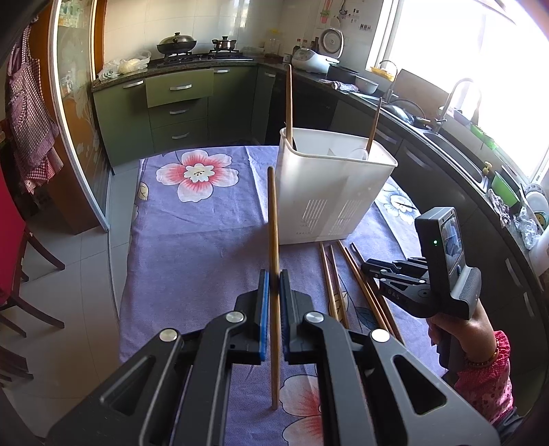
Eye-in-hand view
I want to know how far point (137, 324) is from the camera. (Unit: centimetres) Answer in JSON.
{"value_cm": 20.0}

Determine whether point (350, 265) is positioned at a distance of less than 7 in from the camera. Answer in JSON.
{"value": false}

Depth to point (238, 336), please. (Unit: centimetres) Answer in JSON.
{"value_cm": 7.2}

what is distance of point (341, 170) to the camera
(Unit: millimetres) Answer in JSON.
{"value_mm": 211}

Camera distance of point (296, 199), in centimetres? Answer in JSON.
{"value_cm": 23.8}

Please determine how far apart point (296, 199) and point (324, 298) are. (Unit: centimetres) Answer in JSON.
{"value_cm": 13.8}

